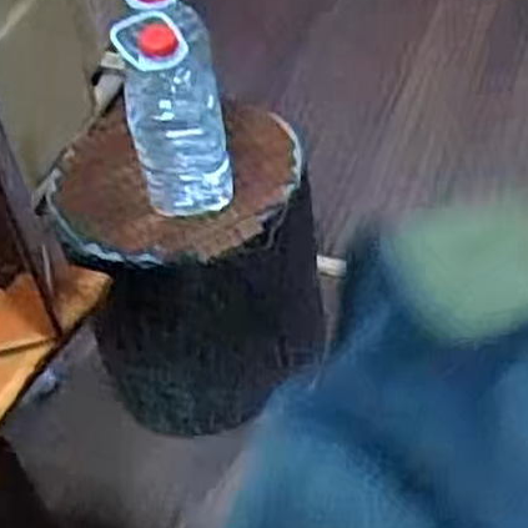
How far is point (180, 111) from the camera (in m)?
1.250
